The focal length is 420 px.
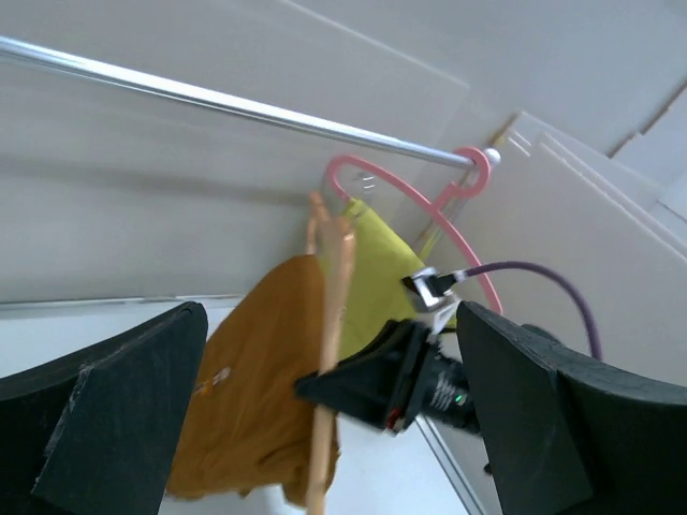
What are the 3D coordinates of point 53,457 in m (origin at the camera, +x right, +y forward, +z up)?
(-0.051, 0.072, -0.034)

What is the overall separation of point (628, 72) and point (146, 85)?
3.530 feet

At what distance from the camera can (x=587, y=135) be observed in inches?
42.73

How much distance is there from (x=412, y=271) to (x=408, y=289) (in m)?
0.298

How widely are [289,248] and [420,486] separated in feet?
1.752

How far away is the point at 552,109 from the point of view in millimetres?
942

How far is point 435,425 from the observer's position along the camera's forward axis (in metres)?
0.918

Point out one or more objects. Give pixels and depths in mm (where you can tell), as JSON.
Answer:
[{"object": "trousers", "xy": [258, 397], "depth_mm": 448}, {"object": "hanger", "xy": [335, 290]}]

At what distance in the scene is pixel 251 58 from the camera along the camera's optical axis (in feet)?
1.854

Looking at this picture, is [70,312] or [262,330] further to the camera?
[70,312]

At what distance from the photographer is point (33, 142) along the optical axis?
51.6 cm

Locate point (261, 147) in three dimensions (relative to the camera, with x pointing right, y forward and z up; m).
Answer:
(-0.139, 0.685, 0.190)

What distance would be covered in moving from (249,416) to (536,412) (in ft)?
1.325

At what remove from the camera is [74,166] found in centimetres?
56.3

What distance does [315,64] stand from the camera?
0.613 metres

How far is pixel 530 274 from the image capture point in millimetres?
836

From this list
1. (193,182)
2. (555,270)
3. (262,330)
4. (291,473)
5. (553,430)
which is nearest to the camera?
(553,430)

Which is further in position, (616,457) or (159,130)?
(159,130)
